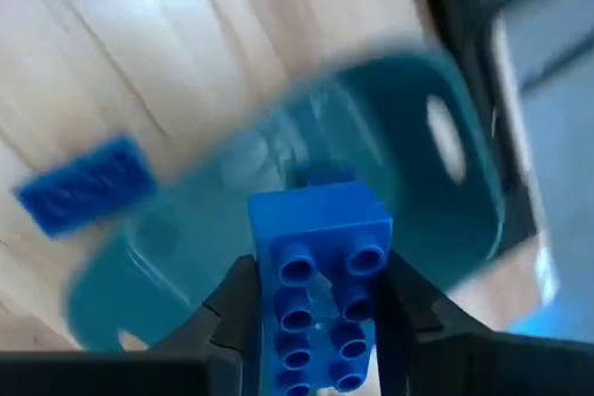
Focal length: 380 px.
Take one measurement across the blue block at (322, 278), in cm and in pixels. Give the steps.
True span: about 5.8 cm
Endpoints: (319, 186), (327, 388)
Span in pixels = sqrt((327 - 319)^2 + (388 - 186)^2) = 202 px
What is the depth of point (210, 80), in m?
0.209
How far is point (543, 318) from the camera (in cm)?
36.6
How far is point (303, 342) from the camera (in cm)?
9.8
